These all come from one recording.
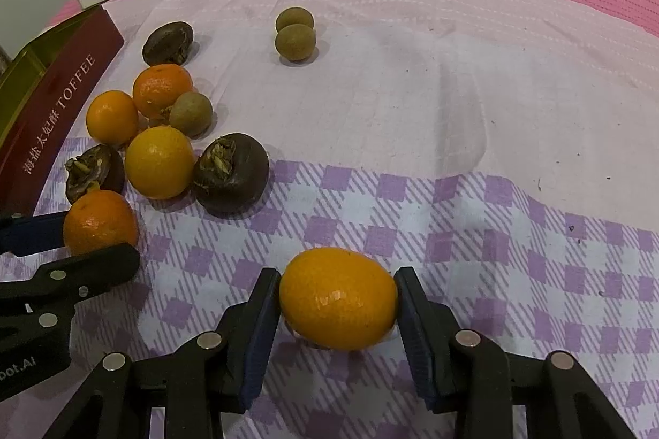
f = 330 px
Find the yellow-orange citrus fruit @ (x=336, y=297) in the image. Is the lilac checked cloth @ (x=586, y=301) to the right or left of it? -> Right.
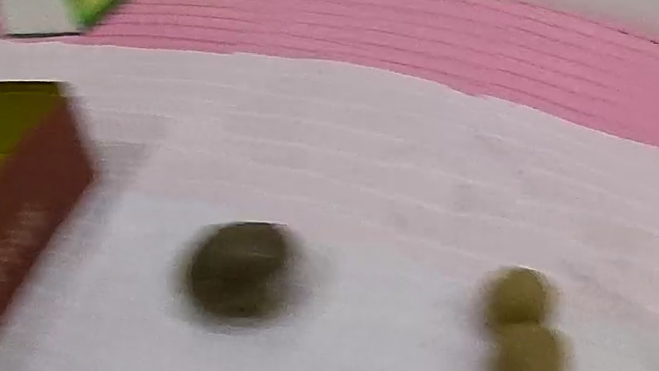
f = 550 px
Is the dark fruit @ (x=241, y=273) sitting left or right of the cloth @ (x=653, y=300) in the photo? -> Left.
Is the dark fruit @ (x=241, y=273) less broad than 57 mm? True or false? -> True.
